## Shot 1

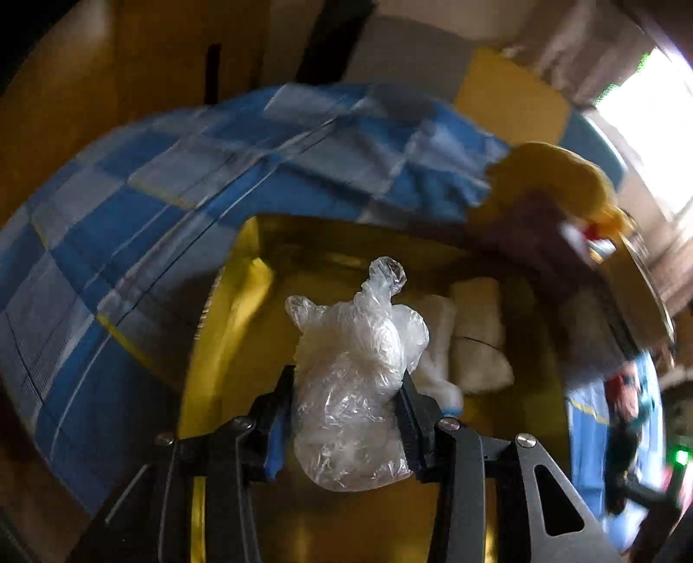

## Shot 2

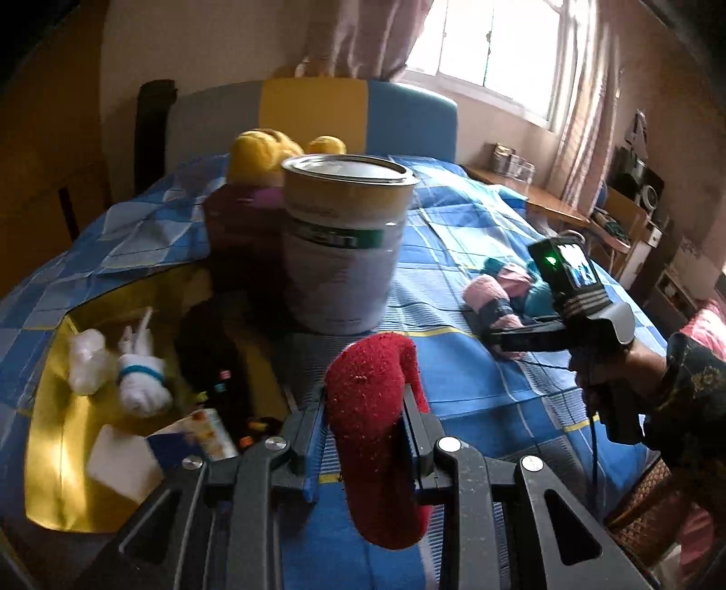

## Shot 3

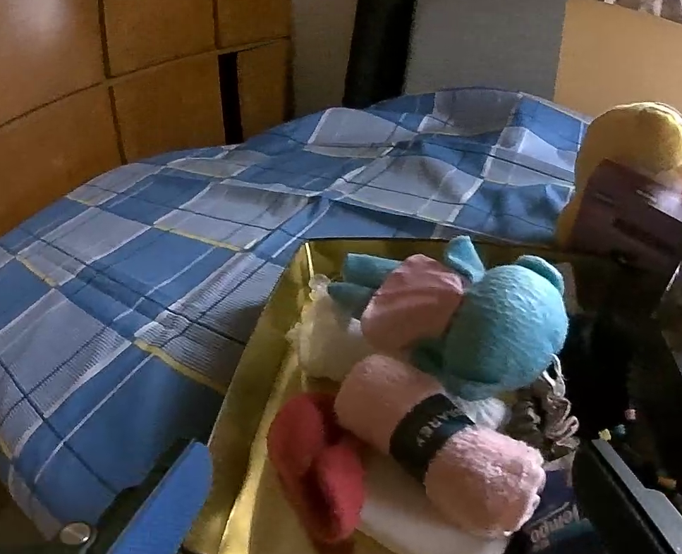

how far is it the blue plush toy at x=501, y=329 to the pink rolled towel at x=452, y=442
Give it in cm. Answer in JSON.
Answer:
{"value_cm": 5.8}
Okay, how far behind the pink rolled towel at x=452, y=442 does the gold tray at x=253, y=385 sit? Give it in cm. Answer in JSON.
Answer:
{"value_cm": 8.3}
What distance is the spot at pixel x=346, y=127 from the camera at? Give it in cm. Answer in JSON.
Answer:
{"value_cm": 76.3}
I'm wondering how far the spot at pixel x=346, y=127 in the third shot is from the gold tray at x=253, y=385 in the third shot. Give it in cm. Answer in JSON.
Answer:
{"value_cm": 60.8}
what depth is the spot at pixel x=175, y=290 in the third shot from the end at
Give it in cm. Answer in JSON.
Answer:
{"value_cm": 19.9}
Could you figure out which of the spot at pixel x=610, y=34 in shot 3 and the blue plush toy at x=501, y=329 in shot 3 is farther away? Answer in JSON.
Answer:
{"value": "spot at pixel x=610, y=34 in shot 3"}
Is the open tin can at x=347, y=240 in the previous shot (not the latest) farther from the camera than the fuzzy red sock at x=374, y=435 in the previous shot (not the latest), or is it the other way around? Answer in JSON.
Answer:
{"value": "open tin can"}
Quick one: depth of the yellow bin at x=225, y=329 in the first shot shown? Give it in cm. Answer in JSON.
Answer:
{"value_cm": 18.0}
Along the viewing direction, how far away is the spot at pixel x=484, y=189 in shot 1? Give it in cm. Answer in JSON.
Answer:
{"value_cm": 38.5}
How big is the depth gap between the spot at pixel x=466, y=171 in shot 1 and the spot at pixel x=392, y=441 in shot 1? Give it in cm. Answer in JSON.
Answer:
{"value_cm": 30.8}
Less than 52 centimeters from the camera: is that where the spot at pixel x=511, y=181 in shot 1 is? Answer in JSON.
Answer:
{"value": true}
